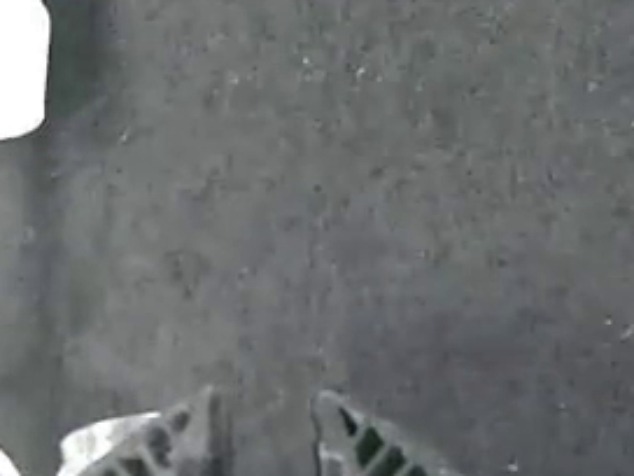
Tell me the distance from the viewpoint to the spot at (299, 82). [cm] 16.0 centimetres
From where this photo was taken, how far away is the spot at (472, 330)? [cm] 14.3 centimetres
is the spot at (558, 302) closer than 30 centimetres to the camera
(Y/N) Y
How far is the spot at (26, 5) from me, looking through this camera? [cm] 16.4 centimetres
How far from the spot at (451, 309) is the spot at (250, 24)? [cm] 5.5 centimetres
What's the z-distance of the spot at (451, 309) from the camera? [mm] 145 millimetres
